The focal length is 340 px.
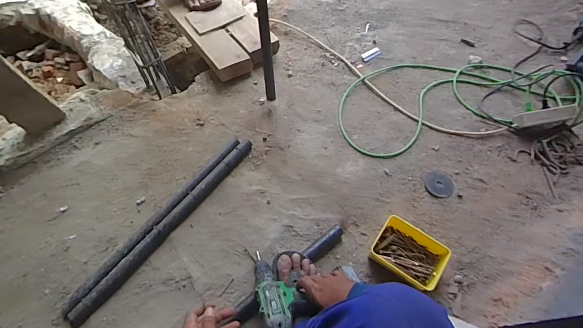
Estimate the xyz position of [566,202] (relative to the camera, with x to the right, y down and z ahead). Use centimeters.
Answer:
(71.3, 9.9, 88.7)

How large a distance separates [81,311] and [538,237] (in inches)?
42.34

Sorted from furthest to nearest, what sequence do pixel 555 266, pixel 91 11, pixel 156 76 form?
pixel 91 11 > pixel 156 76 > pixel 555 266

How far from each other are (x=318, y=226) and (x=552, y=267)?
0.519 meters

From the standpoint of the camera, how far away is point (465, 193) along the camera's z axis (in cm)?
92.2

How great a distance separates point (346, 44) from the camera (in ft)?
3.951

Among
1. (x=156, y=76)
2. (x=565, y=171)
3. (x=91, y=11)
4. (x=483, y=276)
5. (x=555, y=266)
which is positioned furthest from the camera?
(x=91, y=11)

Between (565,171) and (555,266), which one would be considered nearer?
(555,266)

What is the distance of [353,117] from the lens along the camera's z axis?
1052 mm

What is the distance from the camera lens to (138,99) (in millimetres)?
1074

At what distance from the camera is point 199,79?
3.754 feet

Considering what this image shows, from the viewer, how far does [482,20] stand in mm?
1249

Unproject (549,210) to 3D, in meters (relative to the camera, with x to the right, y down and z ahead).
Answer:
(0.670, 0.119, 0.887)

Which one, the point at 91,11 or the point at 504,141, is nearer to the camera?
the point at 504,141

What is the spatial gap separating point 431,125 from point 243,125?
0.568 m

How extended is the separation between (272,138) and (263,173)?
0.120 metres

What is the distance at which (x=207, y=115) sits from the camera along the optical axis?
41.60 inches

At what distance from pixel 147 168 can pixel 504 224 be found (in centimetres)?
96.4

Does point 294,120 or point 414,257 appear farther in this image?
point 294,120

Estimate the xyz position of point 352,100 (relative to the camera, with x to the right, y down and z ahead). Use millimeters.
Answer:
(193, -198, 1077)

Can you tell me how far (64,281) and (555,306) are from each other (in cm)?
101.0

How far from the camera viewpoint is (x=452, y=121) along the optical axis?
104.4cm

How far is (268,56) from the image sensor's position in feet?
3.151
